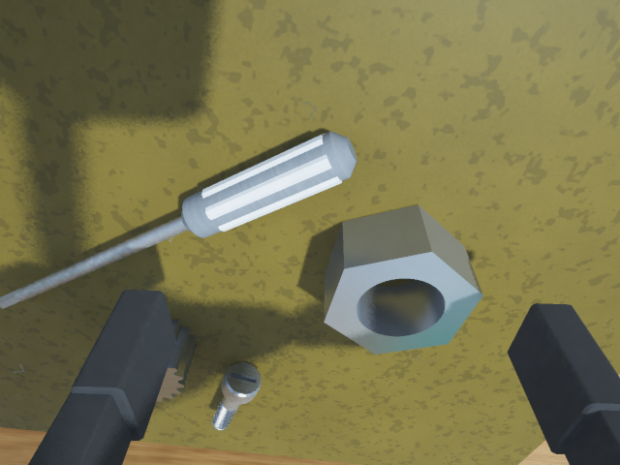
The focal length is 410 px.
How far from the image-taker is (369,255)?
105mm

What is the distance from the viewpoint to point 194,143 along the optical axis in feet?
0.349

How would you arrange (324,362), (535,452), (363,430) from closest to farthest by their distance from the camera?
(324,362)
(363,430)
(535,452)

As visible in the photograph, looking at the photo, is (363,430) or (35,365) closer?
(35,365)

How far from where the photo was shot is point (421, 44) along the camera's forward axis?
0.089 metres

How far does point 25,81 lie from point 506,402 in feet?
0.683

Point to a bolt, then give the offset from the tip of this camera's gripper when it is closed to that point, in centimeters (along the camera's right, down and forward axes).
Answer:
(236, 390), offset (-3.7, 3.8, 5.5)

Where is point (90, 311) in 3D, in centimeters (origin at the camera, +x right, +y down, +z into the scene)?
(-8.2, 3.0, 15.2)

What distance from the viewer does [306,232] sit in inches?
4.87

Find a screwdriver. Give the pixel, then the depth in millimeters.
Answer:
(227, 203), 103 millimeters

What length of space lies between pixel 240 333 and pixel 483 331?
0.091 m

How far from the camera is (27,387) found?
7.42 inches

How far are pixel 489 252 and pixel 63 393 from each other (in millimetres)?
196

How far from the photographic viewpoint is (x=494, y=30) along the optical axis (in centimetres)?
8.7

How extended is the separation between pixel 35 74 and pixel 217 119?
1.71 inches

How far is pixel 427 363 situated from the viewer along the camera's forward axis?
0.164 meters

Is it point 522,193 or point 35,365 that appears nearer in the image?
point 522,193

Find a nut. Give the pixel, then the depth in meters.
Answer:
[409,303], 0.129 meters

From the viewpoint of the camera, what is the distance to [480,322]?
14.6cm

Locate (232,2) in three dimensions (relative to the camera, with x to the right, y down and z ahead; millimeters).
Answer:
(-16, -48, 85)
